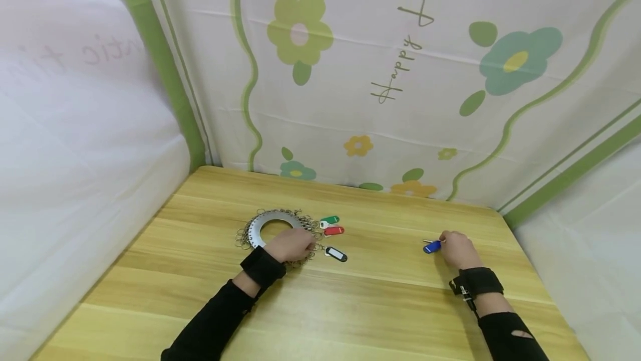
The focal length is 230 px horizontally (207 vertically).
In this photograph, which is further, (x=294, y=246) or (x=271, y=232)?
(x=271, y=232)

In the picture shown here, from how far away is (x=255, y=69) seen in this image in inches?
20.17

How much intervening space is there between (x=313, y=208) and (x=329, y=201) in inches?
2.33

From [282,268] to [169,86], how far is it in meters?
0.495

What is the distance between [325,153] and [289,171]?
0.148 meters

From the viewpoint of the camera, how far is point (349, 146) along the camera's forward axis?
642 millimetres

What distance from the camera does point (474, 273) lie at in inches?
17.75

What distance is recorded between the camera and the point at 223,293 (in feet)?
1.372

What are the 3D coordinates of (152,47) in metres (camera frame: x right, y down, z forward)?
(-0.328, -0.288, 0.452)

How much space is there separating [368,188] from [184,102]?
578mm

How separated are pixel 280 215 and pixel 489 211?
2.190 ft

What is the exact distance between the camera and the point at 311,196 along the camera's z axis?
0.709m

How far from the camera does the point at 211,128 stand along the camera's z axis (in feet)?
2.226

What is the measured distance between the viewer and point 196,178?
72.0 cm

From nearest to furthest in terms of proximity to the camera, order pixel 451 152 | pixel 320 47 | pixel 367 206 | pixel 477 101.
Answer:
pixel 320 47 → pixel 477 101 → pixel 451 152 → pixel 367 206

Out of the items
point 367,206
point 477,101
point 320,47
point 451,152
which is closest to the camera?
point 320,47

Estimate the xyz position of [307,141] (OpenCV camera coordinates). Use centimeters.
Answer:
(-3.6, -12.1, 64.5)

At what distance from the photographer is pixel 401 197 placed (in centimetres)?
75.9

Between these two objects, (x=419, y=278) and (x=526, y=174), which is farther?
(x=526, y=174)

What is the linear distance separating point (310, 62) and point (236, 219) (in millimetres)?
454

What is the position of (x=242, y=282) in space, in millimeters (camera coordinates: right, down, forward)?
(-135, 194, 400)

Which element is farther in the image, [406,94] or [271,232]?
[271,232]

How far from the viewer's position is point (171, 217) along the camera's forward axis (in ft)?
1.954
